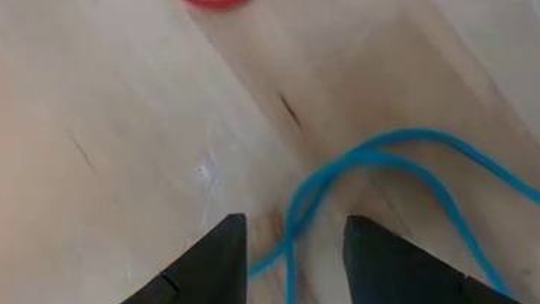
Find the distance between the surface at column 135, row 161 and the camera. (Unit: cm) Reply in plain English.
Somewhere near 11.3 cm.
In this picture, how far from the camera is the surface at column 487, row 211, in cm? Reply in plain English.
Approximately 10.6 cm.
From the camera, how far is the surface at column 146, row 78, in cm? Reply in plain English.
Roughly 11.0 cm.
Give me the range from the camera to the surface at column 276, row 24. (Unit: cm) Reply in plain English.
Roughly 10.5 cm from the viewpoint.
